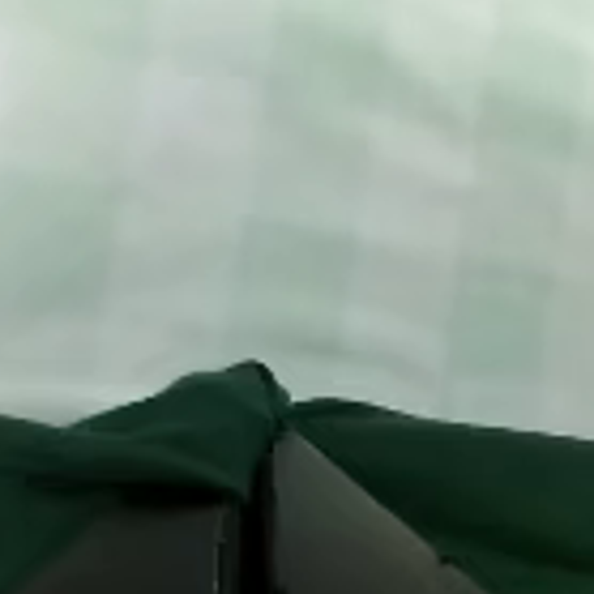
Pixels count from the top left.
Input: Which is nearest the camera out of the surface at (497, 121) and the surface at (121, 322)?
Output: The nearer one is the surface at (121, 322).
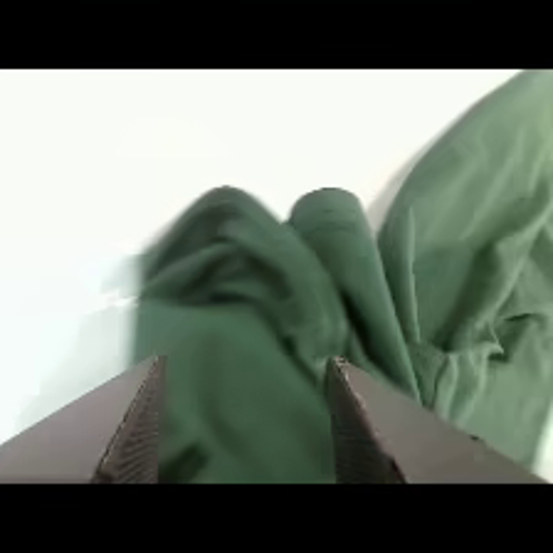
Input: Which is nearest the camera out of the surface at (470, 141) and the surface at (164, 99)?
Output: The nearer one is the surface at (164, 99).
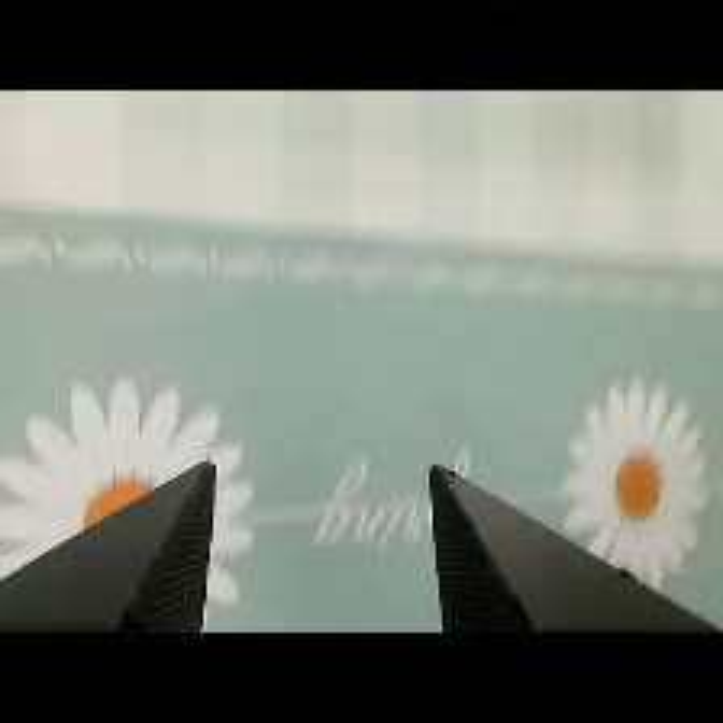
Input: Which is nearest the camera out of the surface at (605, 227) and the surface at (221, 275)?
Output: The nearer one is the surface at (221, 275).
